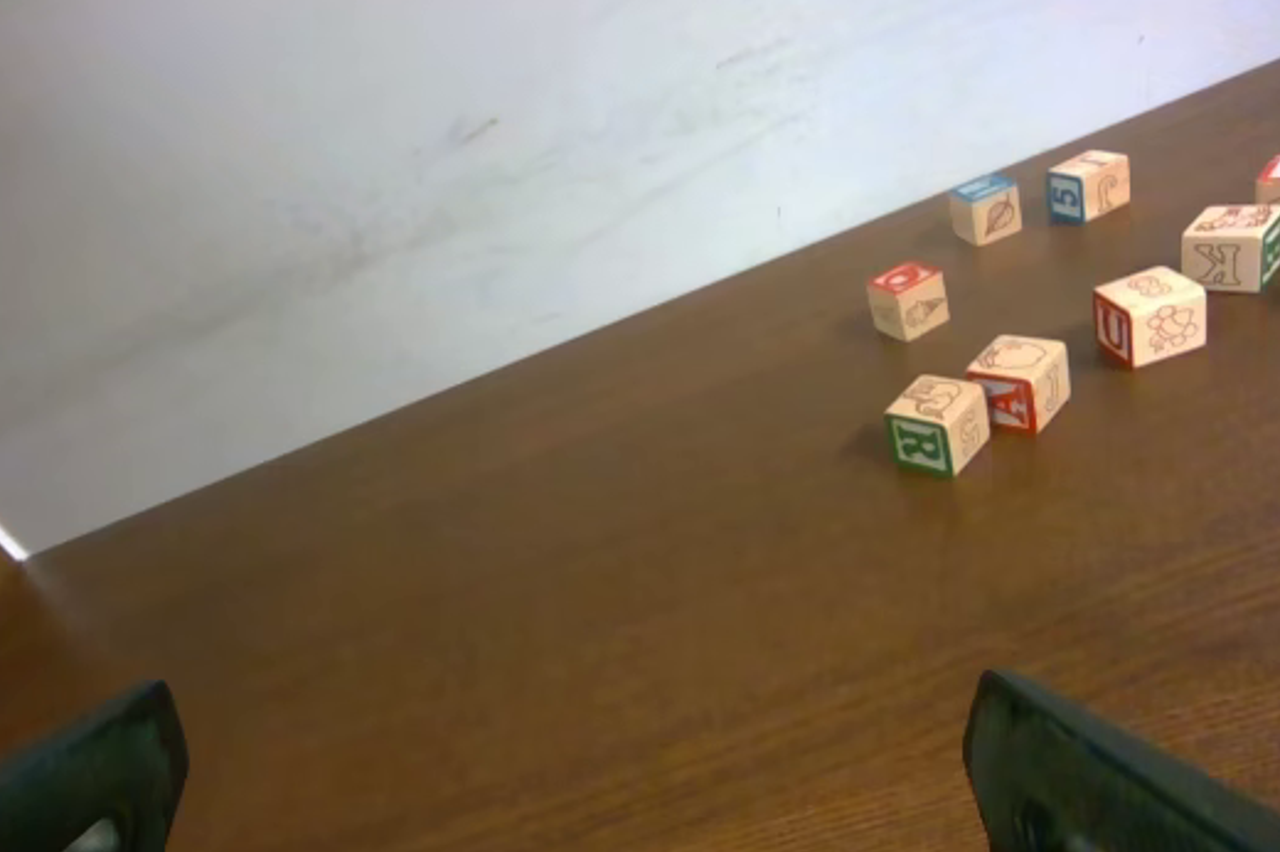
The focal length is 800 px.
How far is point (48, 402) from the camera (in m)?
0.623
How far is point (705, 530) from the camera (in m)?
0.382
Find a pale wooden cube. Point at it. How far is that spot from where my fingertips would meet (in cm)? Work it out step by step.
Where the fingertips would meet: pixel (572, 718), depth ~ 9.5 cm
Pale wooden cube: pixel (1017, 368), depth ~ 34.1 cm
Ahead = object depth - fingertip depth = 34.1 - 9.5 = 24.6 cm
Right of the fingertips ~ 18.9 cm
Down from the fingertips ~ -6.2 cm
Distance = sqrt(ahead**2 + right**2 + down**2) = sqrt(24.6**2 + 18.9**2 + (-6.2)**2) = 31.6 cm
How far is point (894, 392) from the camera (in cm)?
41.1
